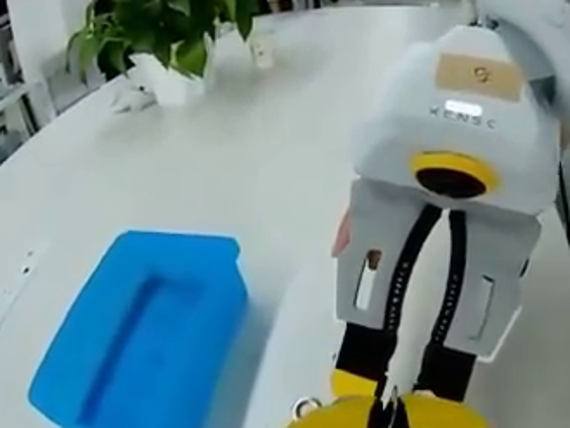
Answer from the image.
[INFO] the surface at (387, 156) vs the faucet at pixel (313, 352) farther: faucet not visible
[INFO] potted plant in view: yes
